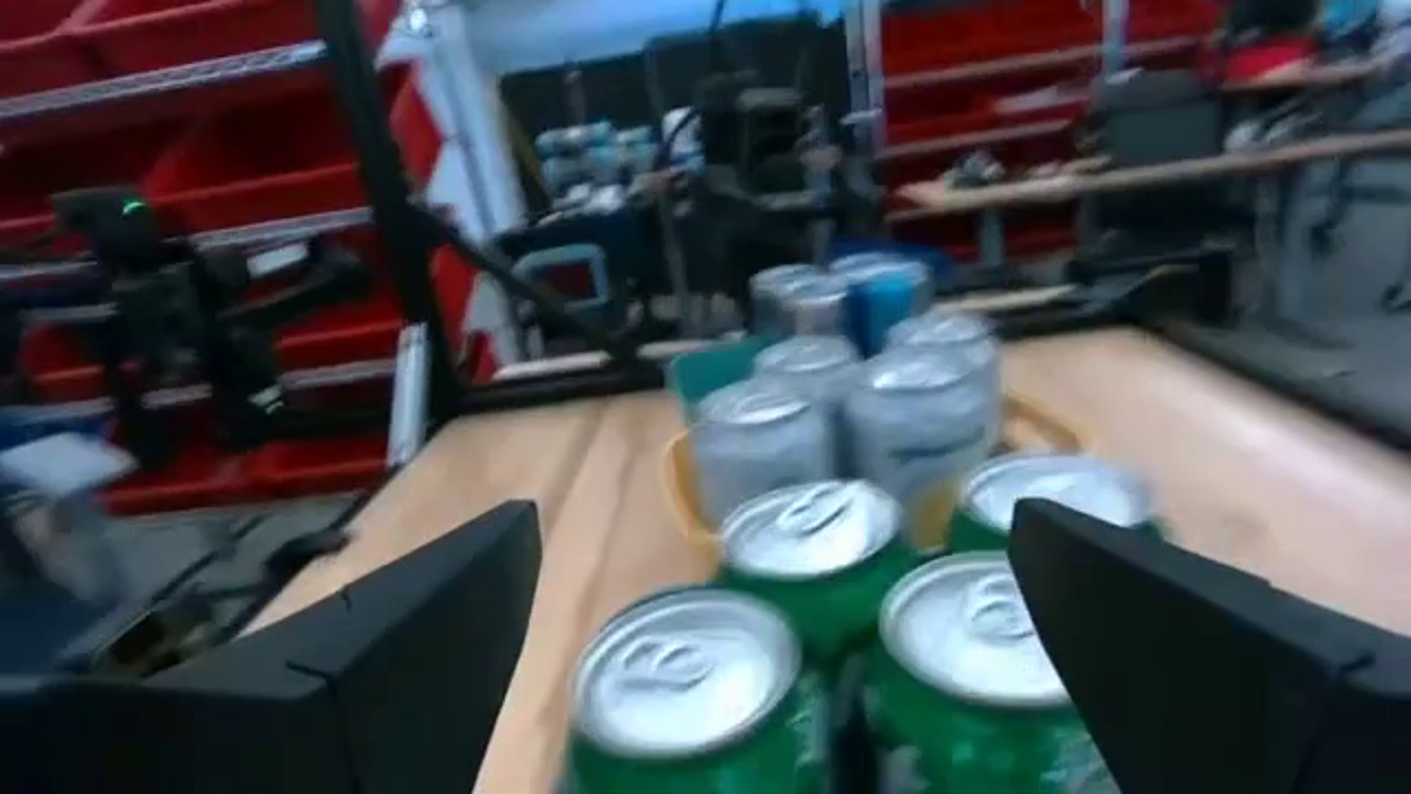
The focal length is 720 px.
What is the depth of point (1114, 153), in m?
2.78
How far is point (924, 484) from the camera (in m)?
0.33
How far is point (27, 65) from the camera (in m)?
1.20
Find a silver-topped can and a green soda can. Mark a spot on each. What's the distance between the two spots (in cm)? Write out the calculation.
Silver-topped can: at (761, 431), depth ≈ 30.8 cm
Green soda can: at (697, 698), depth ≈ 16.0 cm
Difference in the image plane ≈ 5.9 cm
Depth difference = 30.8 - 16.0 = 14.8 cm
Distance = √(difference in the image plane² + depth difference²) = √(5.9² + 14.8²) = 15.9 cm
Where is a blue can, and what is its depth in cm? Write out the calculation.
Location: (889, 283)
Opposite edges: (849, 309), (934, 286)
Span in the image = √((934 - 849)² + (309 - 286)²) = 88 px
Actual span ≈ 6.1 cm
Depth = focal length × actual span / span in the image = 720 × 6.1 / 88 = 49.9 cm
